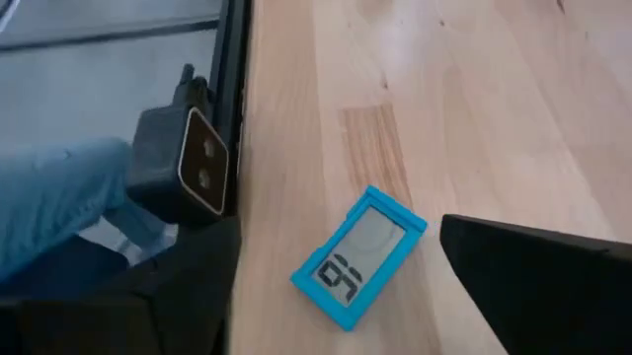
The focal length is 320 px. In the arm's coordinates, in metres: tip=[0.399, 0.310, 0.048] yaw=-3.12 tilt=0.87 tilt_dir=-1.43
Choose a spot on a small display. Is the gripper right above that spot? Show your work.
Small display: at (346, 270)
Going straight down, the gripper lands at: (351, 265)
Gap right in the picture: about -0.003 m
Gap up in the picture: about -0.002 m
Picture right, in the arm's axes = (cos(yaw), sin(yaw)) = (cos(-3.12), sin(-3.12)) = (-1.000, -0.022)
Picture up, in the arm's axes = (-sin(yaw), cos(yaw)) = (0.022, -1.000)
Move = gap right * picture right + gap up * picture up = -0.003 * (-1.000, -0.022) + (-0.002) * (0.022, -1.000) = (0.003, 0.002) m
New position = tip + move = (0.399, 0.310) + (0.003, 0.002) = (0.402, 0.312) m
Distance to move = sqrt(0.003^2 + 0.002^2) = 0.004 m
Lined up (within 0.02 m)? 0.004 < 0.02, so yes
